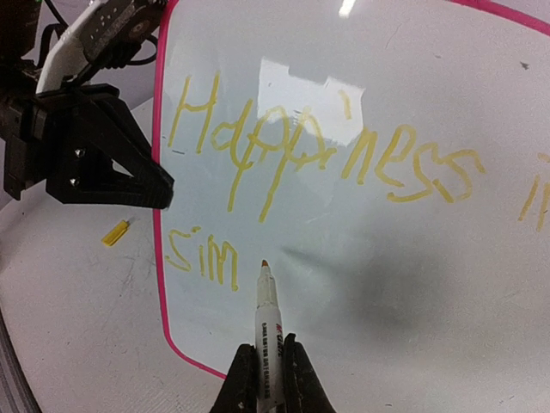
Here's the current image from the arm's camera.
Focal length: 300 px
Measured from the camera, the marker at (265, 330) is 10 cm away.
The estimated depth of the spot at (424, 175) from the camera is 12 cm.
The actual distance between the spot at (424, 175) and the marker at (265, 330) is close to 10 cm.
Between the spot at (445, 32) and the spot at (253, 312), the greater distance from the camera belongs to the spot at (253, 312).
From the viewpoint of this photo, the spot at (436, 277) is 13 cm away.
